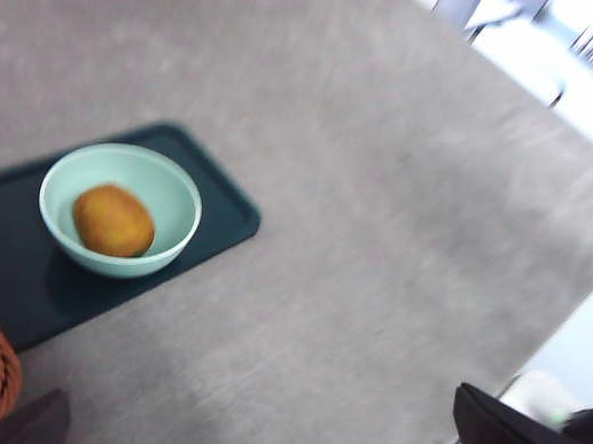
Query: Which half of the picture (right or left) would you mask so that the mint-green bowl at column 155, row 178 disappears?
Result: Left.
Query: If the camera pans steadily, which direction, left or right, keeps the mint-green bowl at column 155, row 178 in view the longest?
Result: Left.
